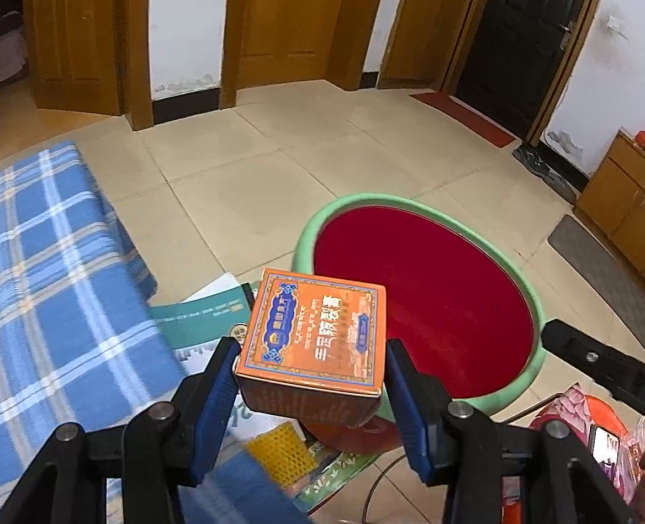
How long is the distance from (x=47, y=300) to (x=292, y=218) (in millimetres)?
934

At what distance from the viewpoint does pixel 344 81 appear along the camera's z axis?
1.993m

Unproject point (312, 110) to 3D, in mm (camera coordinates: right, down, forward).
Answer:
(-49, -804, 1683)

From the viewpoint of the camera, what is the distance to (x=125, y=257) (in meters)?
0.412

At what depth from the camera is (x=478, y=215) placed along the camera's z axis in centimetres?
131.9

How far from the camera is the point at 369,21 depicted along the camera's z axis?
1.653m

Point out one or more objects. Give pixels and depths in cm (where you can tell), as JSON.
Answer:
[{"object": "blue checked tablecloth", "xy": [16, 280]}, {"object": "orange box", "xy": [315, 335], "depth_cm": 11.0}]

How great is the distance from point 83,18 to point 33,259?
167.6 cm

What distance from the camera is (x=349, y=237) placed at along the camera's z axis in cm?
35.4

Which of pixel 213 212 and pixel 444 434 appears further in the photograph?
pixel 213 212

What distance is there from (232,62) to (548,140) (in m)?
2.129

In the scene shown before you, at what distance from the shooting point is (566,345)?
0.476ft

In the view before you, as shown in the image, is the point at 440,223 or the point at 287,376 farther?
the point at 440,223

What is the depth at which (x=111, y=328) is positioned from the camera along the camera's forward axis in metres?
0.176

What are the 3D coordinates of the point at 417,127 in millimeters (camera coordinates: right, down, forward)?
(552, -775, 1809)

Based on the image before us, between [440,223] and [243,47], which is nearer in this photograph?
[440,223]

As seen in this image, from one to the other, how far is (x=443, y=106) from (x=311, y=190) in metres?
1.636

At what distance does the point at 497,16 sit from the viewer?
1853 mm
